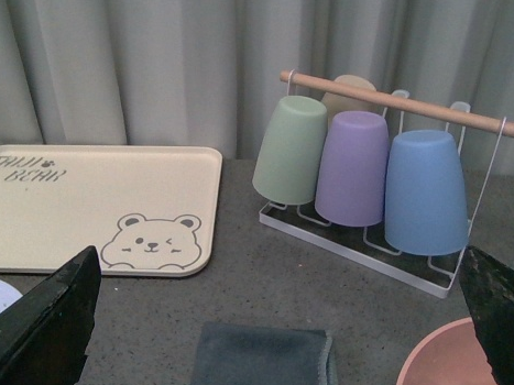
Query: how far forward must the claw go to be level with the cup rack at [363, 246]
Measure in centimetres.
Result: 30.1 cm.
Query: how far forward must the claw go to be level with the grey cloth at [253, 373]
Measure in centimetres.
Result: 14.9 cm.
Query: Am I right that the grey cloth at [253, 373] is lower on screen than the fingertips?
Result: Yes.
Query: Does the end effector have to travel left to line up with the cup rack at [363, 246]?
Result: No.
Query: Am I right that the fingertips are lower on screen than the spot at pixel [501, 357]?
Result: No.
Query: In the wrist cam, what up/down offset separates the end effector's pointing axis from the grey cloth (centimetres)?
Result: 26.6 cm down.
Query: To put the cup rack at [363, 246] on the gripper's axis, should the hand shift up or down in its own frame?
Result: Down.
